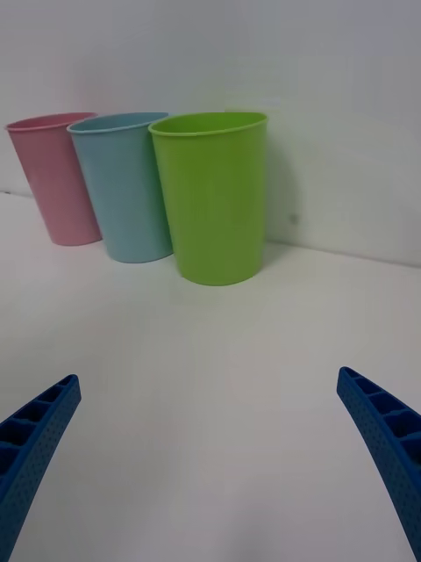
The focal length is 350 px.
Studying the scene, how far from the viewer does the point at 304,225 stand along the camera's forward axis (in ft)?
1.923

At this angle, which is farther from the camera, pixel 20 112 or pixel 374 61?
pixel 20 112

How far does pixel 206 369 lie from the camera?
39.3 centimetres

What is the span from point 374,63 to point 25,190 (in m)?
0.902

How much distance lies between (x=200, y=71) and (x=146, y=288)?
1.144 feet

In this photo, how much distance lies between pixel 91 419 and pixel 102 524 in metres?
0.103

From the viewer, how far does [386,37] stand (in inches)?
15.96

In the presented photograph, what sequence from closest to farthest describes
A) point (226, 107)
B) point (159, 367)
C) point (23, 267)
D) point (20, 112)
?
point (159, 367) < point (226, 107) < point (23, 267) < point (20, 112)

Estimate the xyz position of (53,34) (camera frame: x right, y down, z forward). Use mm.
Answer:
(-285, -461, 631)

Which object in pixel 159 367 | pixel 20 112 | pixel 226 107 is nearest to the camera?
pixel 159 367

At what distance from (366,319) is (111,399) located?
1.060 ft

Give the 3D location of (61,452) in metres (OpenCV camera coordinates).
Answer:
(-0.137, 0.159, 0.322)

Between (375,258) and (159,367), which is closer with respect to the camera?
(159,367)

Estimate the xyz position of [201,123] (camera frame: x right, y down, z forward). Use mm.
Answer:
(-9, -246, 526)

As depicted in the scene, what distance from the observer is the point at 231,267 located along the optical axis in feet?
1.686

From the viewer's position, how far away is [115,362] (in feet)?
1.359

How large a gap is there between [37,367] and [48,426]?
13.70 inches

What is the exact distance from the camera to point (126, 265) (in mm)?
603

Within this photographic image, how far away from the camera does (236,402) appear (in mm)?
353

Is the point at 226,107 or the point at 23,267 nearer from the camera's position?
the point at 226,107

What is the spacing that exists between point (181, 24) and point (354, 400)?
584 mm

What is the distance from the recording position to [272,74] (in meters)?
0.486

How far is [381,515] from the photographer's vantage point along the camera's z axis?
257 mm
